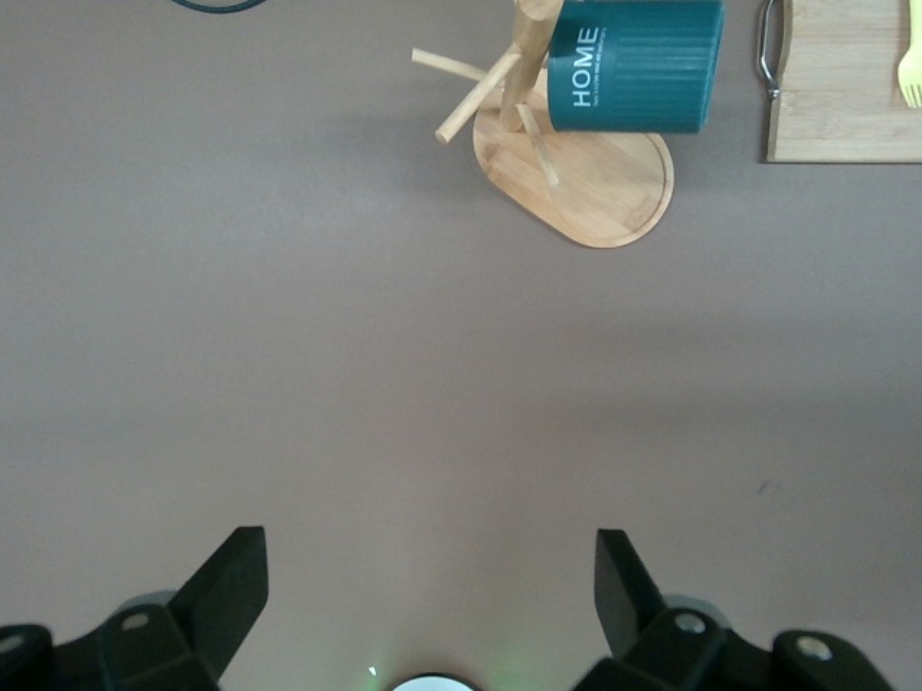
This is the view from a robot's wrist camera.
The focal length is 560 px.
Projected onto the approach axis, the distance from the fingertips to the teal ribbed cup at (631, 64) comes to 19.3 cm.
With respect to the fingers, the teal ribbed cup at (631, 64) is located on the right.
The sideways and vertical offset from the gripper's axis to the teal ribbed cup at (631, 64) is 11.1 cm right and 22.1 cm up.
